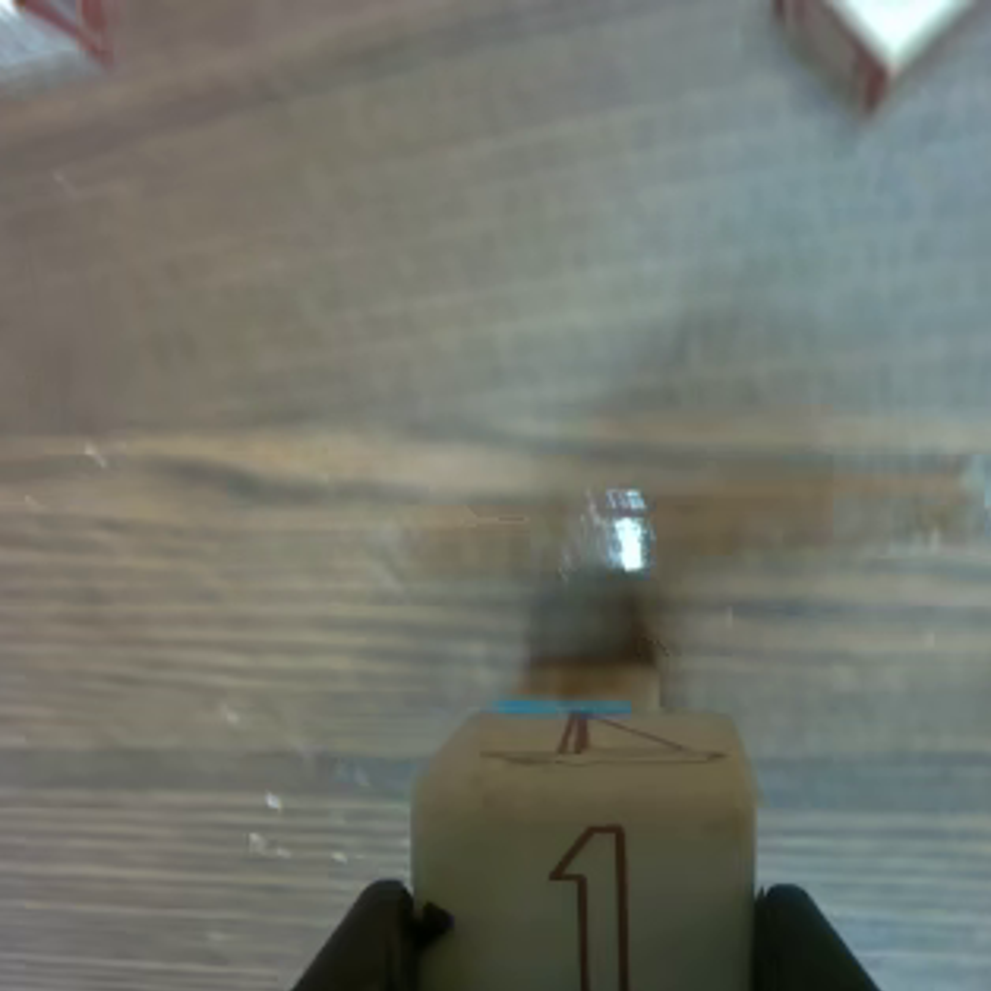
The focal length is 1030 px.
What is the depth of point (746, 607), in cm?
21.4
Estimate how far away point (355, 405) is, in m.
0.218
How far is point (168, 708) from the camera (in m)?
0.234
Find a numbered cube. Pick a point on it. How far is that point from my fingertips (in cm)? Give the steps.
Where the fingertips would meet: at (620, 940), depth ~ 9.5 cm
Numbered cube: at (585, 809), depth ~ 8.8 cm
Forward = object depth - fingertip depth = 8.8 - 9.5 = -0.7 cm
Right of the fingertips ~ -0.3 cm
Down from the fingertips ~ -1.4 cm
Distance = sqrt(forward**2 + right**2 + down**2) = sqrt((-0.7)**2 + (-0.3)**2 + (-1.4)**2) = 1.6 cm
